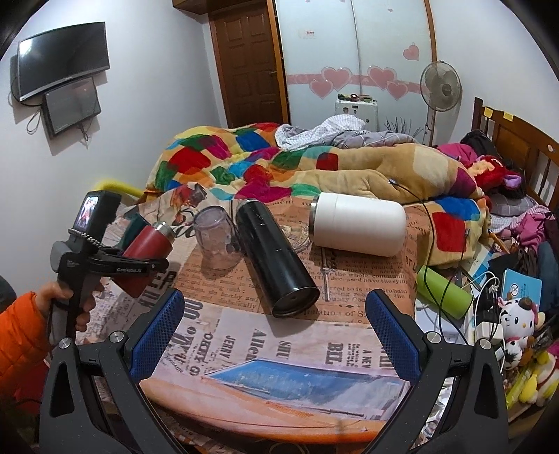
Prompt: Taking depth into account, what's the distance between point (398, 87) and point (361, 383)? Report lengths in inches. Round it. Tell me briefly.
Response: approx 89 inches

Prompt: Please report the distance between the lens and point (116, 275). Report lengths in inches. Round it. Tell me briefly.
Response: 8 inches from the camera.

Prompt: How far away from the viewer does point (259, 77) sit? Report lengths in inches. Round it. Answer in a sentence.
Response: I'd say 87 inches.

